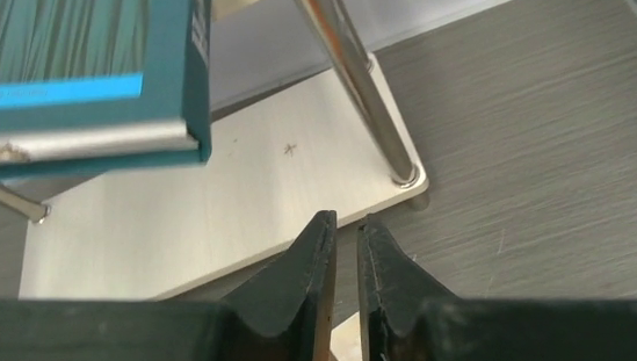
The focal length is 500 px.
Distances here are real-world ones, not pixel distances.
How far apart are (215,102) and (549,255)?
0.513m

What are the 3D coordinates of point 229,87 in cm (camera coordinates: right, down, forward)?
(-13.0, -13.8, 74.8)

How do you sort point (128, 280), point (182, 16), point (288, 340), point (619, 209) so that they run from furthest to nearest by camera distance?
point (128, 280) > point (619, 209) > point (182, 16) > point (288, 340)

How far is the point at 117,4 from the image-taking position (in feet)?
0.787

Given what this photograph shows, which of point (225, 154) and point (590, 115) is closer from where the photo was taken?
point (590, 115)

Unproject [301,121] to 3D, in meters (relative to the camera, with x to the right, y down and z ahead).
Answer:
(-0.019, -0.069, 0.585)

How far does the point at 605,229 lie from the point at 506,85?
0.204m

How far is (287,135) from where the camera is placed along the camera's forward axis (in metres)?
0.584

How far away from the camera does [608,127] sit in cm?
50.8

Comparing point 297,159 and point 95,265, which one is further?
point 95,265

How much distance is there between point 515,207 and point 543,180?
4.2cm

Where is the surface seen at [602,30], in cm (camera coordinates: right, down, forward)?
(33.8, -17.8, 56.3)

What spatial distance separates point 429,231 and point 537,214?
0.366 ft

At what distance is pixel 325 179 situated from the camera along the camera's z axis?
0.536 meters

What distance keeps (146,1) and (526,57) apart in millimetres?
489

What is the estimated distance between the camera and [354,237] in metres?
0.564

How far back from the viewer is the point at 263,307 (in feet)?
0.260

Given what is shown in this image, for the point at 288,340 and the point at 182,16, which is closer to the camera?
the point at 288,340

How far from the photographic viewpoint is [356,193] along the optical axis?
0.513 meters

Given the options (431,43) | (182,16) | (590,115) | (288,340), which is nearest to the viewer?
(288,340)

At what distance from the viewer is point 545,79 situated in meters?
0.564

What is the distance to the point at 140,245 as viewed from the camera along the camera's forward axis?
592mm

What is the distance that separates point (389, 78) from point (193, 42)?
45.7 centimetres
